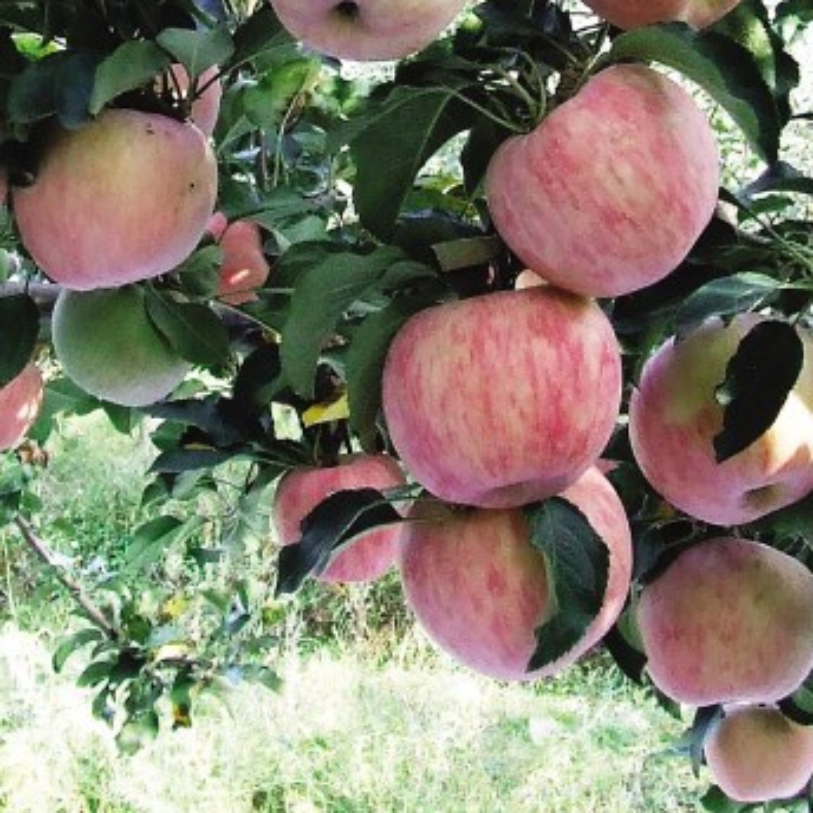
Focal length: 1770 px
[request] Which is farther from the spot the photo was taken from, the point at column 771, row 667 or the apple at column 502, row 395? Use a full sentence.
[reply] Seen from the camera, of the point at column 771, row 667 and the apple at column 502, row 395 the further one is the point at column 771, row 667.
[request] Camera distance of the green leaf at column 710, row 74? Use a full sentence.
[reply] Along the camera's viewing axis, the green leaf at column 710, row 74 is 613 millimeters out.
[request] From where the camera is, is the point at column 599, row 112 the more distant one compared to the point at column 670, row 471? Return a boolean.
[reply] false
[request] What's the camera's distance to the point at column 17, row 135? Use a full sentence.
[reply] The camera is separated from the point at column 17, row 135 by 737 millimeters.
